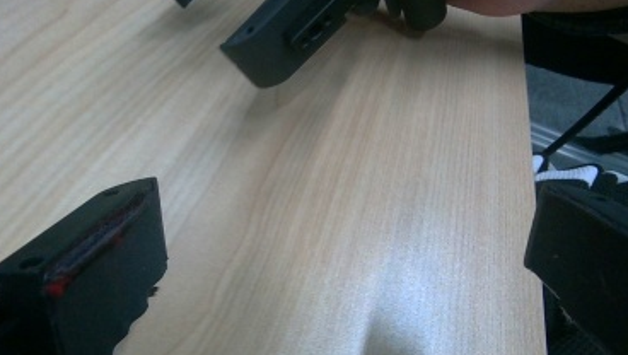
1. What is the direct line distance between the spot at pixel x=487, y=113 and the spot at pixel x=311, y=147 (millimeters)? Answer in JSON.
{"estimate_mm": 105}
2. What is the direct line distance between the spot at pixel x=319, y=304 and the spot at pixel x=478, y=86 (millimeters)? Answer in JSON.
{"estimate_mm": 165}
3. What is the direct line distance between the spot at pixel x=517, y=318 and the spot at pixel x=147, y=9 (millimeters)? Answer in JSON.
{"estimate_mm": 239}
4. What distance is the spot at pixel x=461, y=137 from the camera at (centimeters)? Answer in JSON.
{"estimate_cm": 19.0}
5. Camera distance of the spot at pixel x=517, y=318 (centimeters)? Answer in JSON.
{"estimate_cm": 13.5}
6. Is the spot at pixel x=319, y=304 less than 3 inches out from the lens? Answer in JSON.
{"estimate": false}
